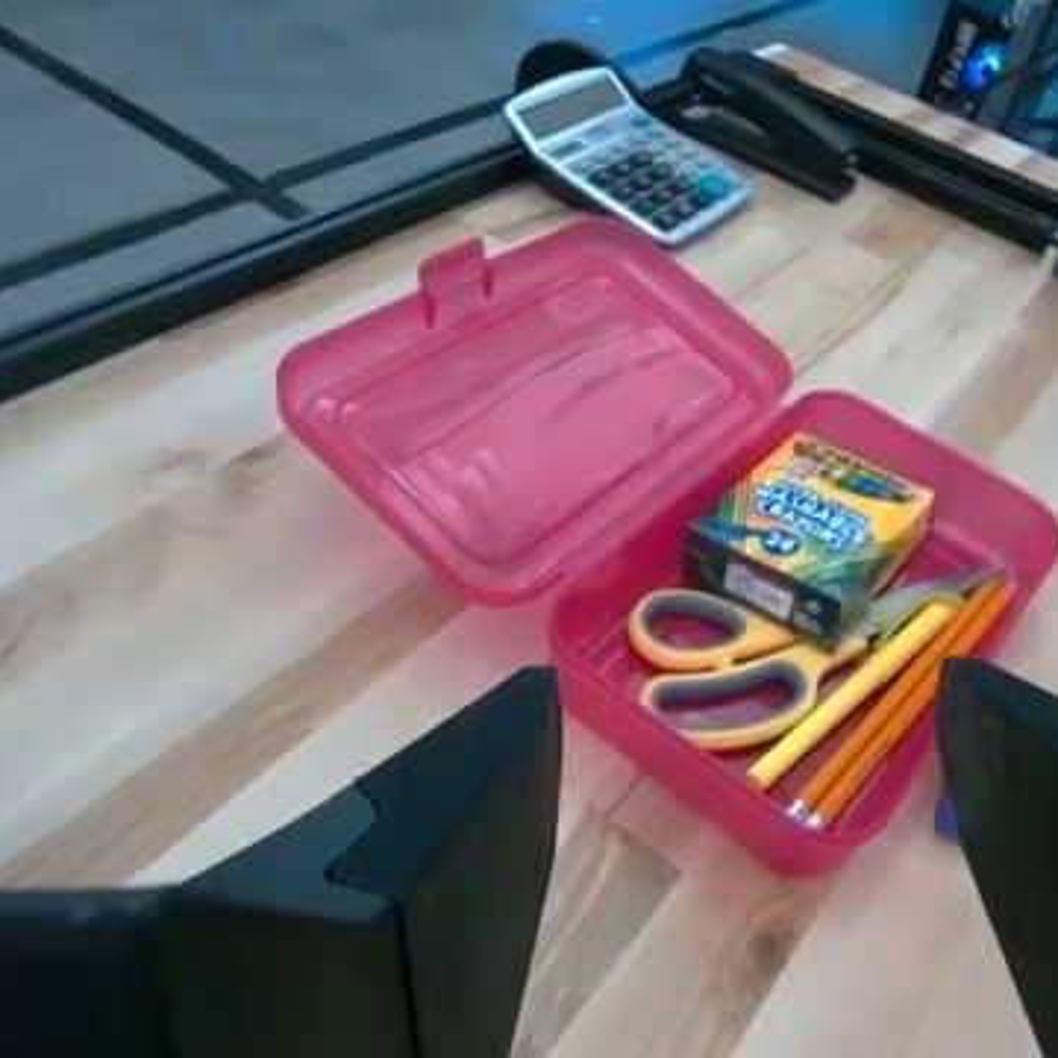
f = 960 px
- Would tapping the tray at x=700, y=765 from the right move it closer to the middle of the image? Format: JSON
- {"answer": "yes"}
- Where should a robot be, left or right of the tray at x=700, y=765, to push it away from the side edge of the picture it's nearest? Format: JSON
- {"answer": "right"}
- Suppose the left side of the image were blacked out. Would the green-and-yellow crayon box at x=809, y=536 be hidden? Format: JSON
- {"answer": "no"}
